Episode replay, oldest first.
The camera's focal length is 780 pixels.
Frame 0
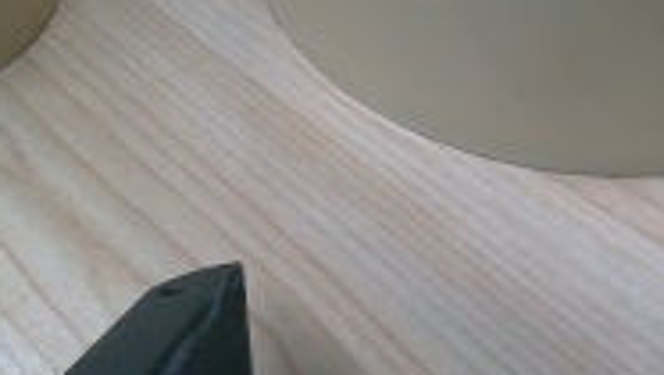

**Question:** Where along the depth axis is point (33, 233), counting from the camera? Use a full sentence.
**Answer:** Point (33, 233) sits 0.127 m from the camera.

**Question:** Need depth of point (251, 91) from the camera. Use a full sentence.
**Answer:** The range from the camera to point (251, 91) is 0.139 m.

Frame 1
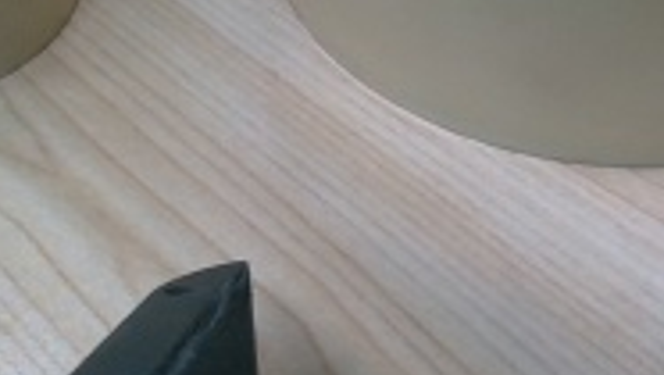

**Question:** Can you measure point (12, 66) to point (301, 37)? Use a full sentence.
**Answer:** The 3D distance between point (12, 66) and point (301, 37) comes to 0.050 m.

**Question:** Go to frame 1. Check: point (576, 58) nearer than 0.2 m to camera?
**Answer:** Yes.

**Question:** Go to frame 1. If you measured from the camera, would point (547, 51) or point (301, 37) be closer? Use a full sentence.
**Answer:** Of the two, point (547, 51) and point (301, 37), the one nearest the camera is point (547, 51).

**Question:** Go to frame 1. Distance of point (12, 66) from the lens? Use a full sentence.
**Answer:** In camera coordinates, point (12, 66) has a depth of 0.146 m.

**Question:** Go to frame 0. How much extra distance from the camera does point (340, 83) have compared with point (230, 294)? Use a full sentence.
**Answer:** Compared with point (230, 294), point (340, 83) is farther from the lens by 0.050 m.

